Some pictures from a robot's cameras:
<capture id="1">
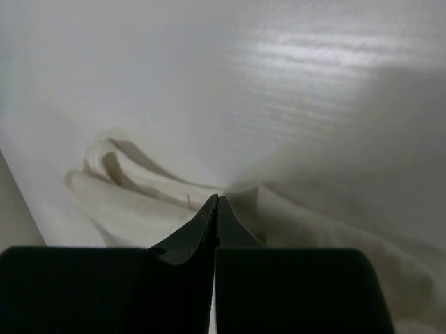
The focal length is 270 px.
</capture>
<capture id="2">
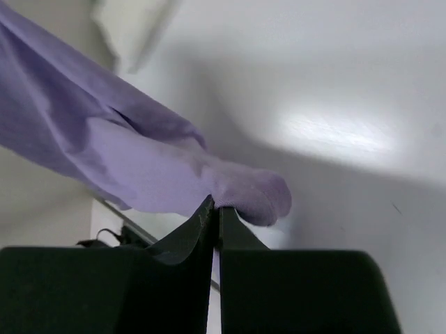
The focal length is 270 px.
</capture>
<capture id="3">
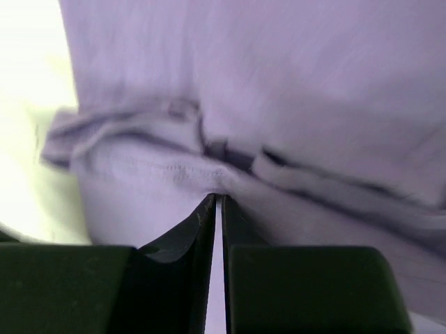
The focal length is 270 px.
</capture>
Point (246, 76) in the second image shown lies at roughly 49 cm from the camera.
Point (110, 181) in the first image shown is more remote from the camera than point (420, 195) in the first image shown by 12 cm.
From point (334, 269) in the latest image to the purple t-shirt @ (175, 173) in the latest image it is 13 cm.
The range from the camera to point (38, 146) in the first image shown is 35 cm.
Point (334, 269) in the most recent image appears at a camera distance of 3 cm.
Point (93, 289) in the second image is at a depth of 3 cm.
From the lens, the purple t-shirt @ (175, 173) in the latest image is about 15 cm away.
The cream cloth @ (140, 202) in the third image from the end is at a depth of 19 cm.
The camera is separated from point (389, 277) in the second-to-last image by 34 cm.
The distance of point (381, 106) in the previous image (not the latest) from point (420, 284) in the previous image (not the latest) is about 22 cm.
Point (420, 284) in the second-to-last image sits 32 cm from the camera.
